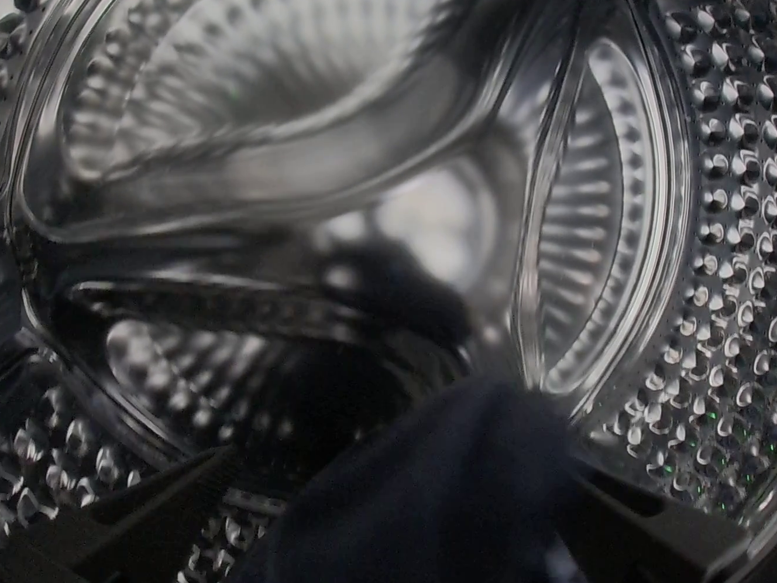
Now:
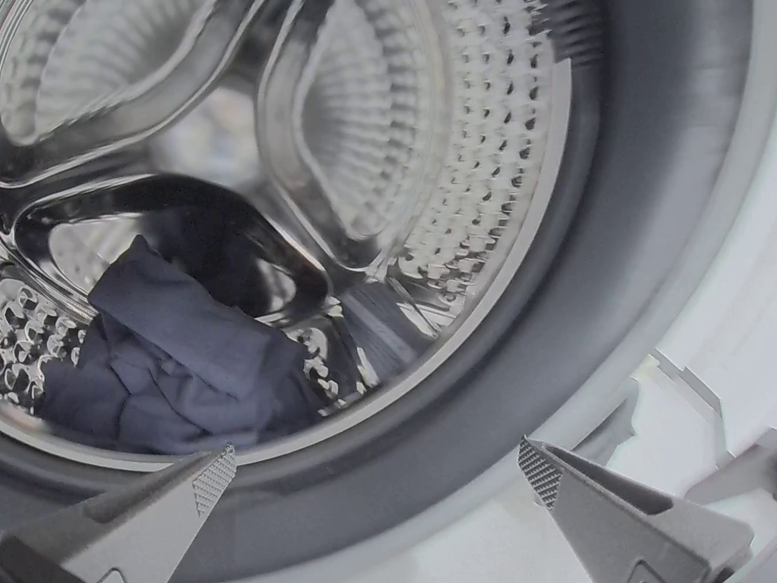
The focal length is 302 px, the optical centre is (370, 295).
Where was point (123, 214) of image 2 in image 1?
[239, 326]
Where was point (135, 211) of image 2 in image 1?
[259, 325]
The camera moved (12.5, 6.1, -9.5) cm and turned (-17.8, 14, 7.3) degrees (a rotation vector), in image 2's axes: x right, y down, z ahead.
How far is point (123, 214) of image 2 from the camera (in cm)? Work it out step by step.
Match in image 1: (239, 326)
Lens distortion: too large to triangulate
Depth by eye ~ 23.9 cm
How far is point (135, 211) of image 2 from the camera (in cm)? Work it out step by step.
Match in image 1: (259, 325)
Lens distortion: too large to triangulate
Depth by eye ~ 24.2 cm
